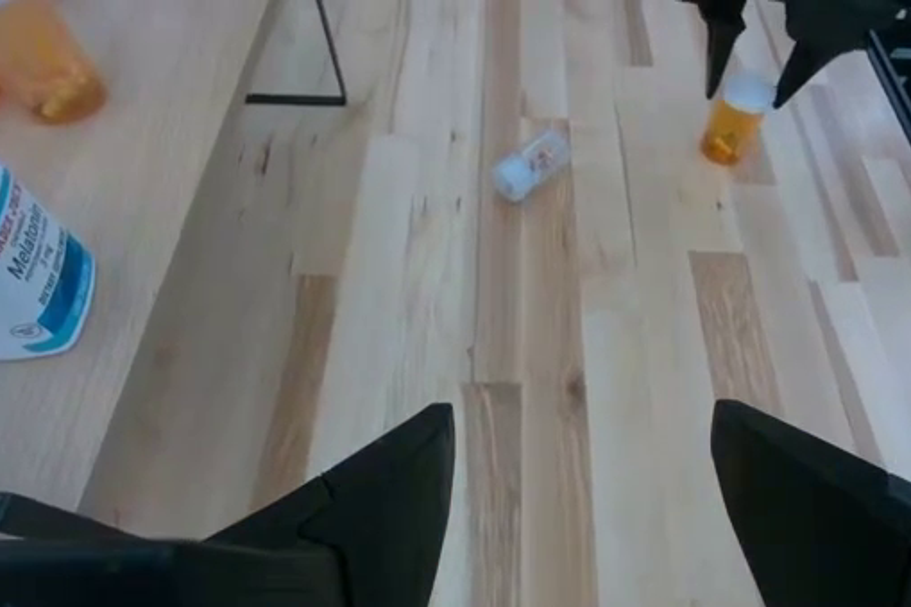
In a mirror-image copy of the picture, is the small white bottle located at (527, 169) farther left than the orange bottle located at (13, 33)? yes
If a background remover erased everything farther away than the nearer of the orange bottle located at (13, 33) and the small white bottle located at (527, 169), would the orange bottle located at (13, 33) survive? yes
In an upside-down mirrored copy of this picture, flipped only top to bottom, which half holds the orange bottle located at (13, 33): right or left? left
